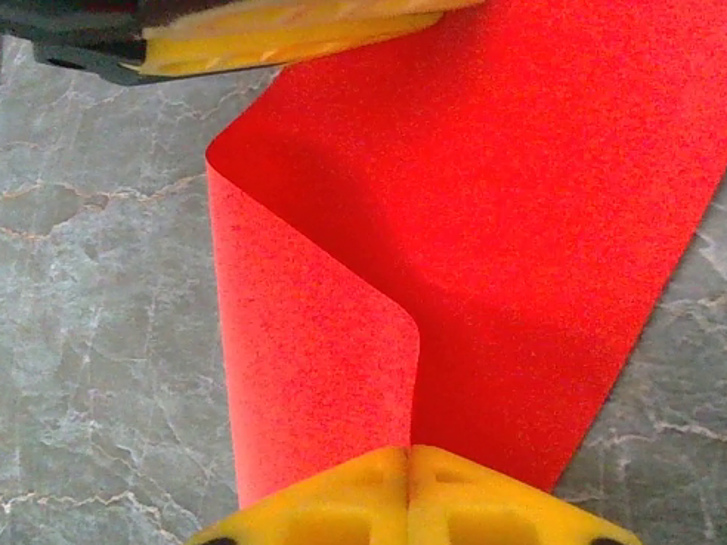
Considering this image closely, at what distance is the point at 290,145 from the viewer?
123 mm

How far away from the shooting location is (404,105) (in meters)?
0.11

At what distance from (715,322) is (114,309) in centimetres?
14.0

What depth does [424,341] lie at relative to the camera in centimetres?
10.0

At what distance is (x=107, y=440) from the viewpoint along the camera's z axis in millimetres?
151

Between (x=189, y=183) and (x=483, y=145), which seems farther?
(x=189, y=183)

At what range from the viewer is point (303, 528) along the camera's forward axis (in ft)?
0.24

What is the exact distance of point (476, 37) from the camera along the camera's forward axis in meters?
0.10

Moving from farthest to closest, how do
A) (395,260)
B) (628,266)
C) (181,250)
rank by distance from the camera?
(181,250)
(395,260)
(628,266)

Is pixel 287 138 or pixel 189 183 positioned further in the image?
pixel 189 183

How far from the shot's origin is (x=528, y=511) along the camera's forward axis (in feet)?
0.23

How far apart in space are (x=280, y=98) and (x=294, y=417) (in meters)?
0.07

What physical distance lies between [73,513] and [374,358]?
0.10 metres

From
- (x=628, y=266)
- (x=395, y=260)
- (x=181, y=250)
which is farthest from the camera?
(x=181, y=250)

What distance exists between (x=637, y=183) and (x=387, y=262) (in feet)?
0.15

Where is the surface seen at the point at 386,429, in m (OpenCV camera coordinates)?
(0.004, 0.027, 0.101)

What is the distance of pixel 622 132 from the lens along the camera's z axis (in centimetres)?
8.8

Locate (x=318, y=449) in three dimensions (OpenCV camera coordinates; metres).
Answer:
(-0.008, 0.033, 0.108)

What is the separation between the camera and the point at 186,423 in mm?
137

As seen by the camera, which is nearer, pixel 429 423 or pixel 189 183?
pixel 429 423

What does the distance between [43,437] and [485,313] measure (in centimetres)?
13.2

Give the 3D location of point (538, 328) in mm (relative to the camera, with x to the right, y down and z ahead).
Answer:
(28, 9, 90)

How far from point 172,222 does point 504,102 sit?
92 millimetres
